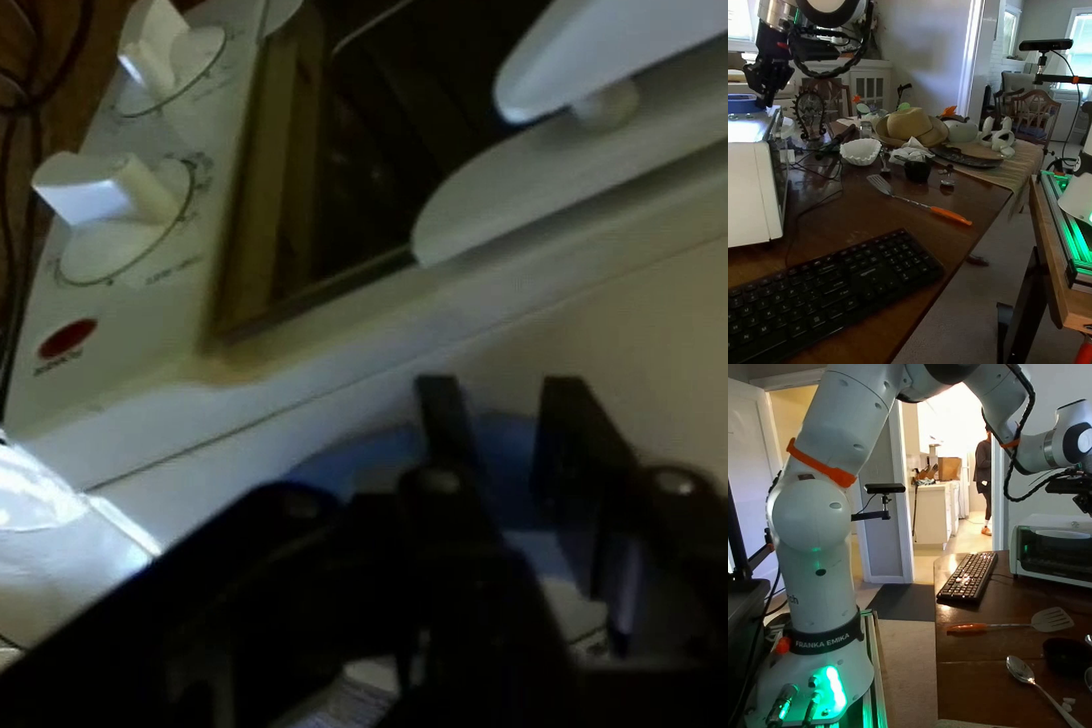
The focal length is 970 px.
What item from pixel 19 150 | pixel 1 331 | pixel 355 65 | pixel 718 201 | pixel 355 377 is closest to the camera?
pixel 718 201

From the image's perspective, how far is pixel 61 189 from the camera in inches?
8.83

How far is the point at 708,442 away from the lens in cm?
19.1

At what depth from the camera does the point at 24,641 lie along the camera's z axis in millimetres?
604

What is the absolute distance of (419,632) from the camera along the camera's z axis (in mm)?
101

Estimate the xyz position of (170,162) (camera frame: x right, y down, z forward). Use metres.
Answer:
(-0.047, -0.050, 0.236)

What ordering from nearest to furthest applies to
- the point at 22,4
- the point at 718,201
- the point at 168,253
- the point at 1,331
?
the point at 718,201
the point at 168,253
the point at 22,4
the point at 1,331

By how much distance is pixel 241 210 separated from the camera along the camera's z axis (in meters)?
0.215

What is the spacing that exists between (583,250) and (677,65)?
0.031 meters

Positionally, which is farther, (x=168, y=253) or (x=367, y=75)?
(x=367, y=75)

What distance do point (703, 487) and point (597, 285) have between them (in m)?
0.046

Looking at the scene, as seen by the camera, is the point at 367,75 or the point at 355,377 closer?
the point at 355,377

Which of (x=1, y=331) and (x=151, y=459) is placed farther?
(x=1, y=331)

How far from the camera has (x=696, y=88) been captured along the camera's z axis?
0.483ft

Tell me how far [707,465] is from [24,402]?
0.141m

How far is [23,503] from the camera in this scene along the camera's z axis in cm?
52.2

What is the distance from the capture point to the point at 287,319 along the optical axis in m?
0.179

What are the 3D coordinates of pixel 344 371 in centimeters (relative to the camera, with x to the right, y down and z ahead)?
(-0.4, 0.1, 17.7)

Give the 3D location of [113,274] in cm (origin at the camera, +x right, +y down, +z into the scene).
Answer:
(-5.8, -2.1, 21.9)

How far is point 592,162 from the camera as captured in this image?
153mm

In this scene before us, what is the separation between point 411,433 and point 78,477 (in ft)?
0.237

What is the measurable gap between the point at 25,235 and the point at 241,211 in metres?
0.224
